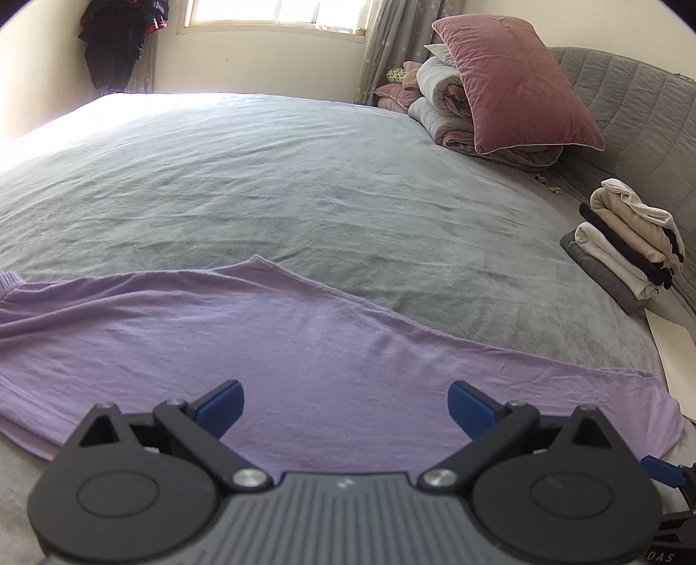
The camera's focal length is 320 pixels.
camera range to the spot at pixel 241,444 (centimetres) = 15.9
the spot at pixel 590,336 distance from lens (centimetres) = 30.4
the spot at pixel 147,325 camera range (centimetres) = 20.4
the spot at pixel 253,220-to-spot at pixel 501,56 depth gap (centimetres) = 33.1
